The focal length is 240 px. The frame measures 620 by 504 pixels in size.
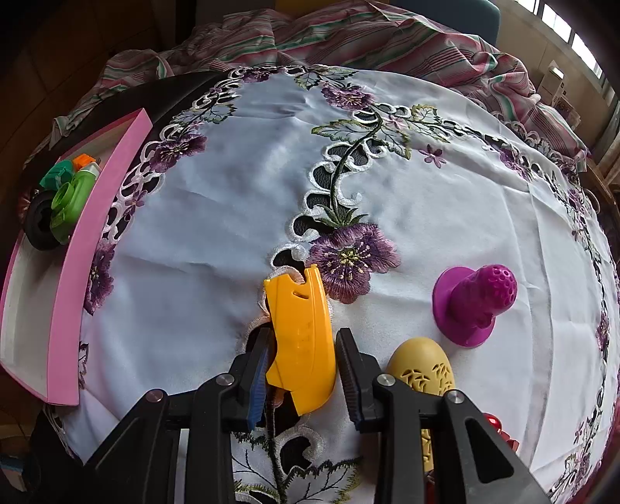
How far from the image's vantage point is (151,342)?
120mm

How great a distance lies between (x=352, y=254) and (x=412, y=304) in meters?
0.049

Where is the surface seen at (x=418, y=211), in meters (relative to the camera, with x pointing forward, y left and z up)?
(0.163, -0.087, 0.045)

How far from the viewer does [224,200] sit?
0.162 m

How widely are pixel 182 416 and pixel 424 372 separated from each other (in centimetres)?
10.4

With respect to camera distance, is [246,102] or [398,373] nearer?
[398,373]

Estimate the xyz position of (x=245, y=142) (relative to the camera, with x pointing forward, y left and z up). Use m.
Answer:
(0.188, 0.054, 0.116)

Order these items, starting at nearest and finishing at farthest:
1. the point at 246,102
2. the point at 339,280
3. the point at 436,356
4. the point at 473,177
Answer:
the point at 436,356, the point at 339,280, the point at 473,177, the point at 246,102

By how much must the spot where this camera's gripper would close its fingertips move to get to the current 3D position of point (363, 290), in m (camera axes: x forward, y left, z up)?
(0.008, -0.034, 0.025)

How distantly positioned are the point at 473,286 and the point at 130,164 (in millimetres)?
311

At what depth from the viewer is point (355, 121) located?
20.4cm

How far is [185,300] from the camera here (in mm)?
132

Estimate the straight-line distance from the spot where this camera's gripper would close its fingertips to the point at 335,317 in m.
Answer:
0.019

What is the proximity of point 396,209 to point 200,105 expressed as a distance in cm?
25.8

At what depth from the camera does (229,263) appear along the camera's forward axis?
0.466 ft

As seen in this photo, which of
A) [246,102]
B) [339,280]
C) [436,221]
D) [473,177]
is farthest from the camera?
[246,102]

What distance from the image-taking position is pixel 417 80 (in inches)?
9.40

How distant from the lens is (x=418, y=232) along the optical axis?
156 millimetres

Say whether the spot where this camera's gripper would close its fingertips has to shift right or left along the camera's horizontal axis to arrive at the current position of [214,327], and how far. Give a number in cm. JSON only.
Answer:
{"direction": "left", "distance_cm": 5.2}

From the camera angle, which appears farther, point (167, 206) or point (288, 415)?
point (167, 206)

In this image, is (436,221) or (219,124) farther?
(219,124)

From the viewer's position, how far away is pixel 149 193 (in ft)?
0.537

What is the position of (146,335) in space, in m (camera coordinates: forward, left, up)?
(0.121, 0.099, -0.041)

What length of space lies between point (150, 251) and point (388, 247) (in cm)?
16.5

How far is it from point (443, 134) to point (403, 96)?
84mm

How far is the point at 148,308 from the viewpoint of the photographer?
0.128 metres

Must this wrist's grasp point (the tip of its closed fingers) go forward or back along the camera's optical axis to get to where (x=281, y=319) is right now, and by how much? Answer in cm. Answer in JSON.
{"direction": "back", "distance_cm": 2.2}
